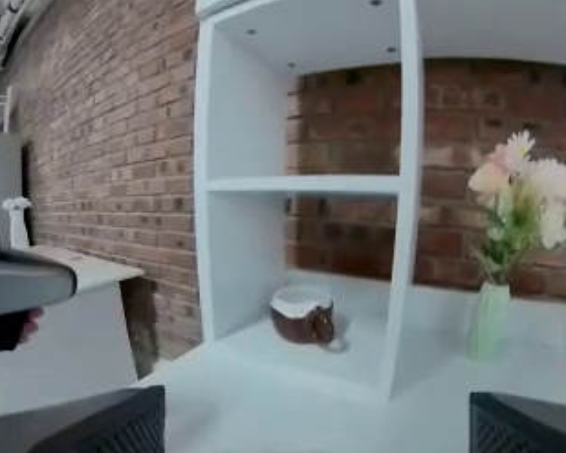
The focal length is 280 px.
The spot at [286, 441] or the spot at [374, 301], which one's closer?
The spot at [286, 441]
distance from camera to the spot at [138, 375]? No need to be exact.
Approximately 103 cm
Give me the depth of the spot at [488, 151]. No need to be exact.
Approximately 45 cm
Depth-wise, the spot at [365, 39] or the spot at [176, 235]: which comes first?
The spot at [365, 39]
